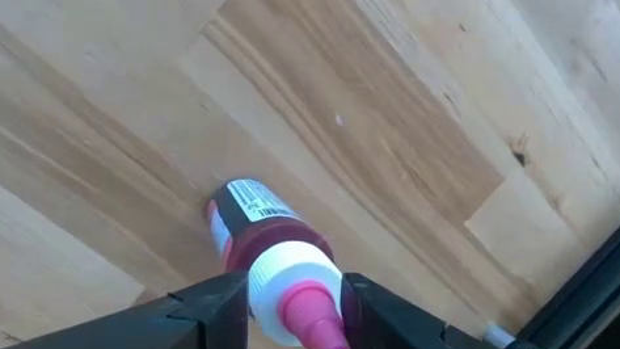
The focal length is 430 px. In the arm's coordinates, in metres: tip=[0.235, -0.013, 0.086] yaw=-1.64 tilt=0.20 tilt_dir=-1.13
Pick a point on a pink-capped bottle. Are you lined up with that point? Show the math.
Pink-capped bottle: pixel (271, 263)
Spot straight below the gripper: (301, 287)
Offset right in the picture: about -0.006 m
Offset up in the picture: about 0.005 m
Picture right, in the arm's axes = (cos(yaw), sin(yaw)) = (cos(-1.64), sin(-1.64)) = (-0.069, -0.998)
Picture up, in the arm's axes = (-sin(yaw), cos(yaw)) = (0.998, -0.069)
Move = offset right * picture right + offset up * picture up = -0.006 * (-0.069, -0.998) + 0.005 * (0.998, -0.069) = (0.005, 0.006) m
Goal = tip + move = (0.235, -0.013) + (0.005, 0.006) = (0.240, -0.007) m
Distance to move = sqrt(0.005^2 + 0.006^2) = 0.008 m
Lined up (within 0.02 m)? 0.008 < 0.02, so yes
